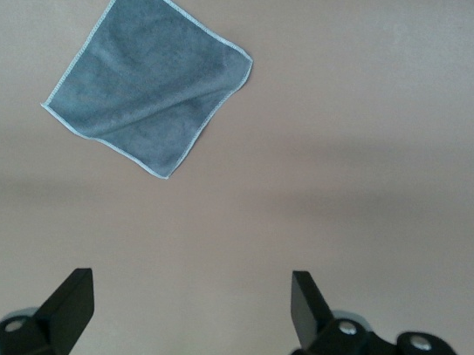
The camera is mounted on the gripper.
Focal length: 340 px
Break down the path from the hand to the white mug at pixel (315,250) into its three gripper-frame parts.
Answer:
The camera can't see the white mug from here.
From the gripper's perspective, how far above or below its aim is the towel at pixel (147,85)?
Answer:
124 mm up in the tool frame.
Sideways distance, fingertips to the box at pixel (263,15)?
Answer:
I can't tell, because I don't see any box.
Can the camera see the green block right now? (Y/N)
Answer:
N
